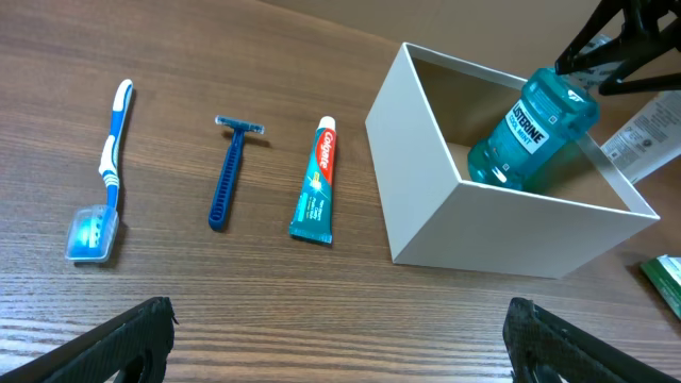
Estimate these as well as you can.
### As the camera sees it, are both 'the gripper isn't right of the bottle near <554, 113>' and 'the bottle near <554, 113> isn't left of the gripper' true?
yes

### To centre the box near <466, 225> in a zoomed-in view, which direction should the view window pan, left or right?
right

